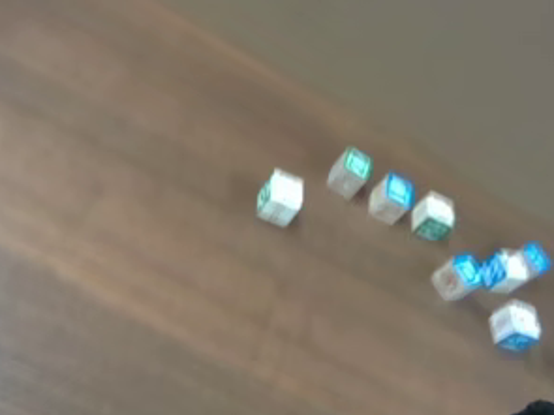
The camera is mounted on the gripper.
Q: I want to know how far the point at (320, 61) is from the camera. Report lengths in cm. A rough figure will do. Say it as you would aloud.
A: sixty-nine centimetres
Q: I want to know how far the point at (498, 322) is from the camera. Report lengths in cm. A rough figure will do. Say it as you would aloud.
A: sixty-one centimetres
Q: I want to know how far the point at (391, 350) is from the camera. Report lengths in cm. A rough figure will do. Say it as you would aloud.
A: fifty-three centimetres
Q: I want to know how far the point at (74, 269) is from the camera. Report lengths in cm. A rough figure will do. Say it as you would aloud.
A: forty-three centimetres
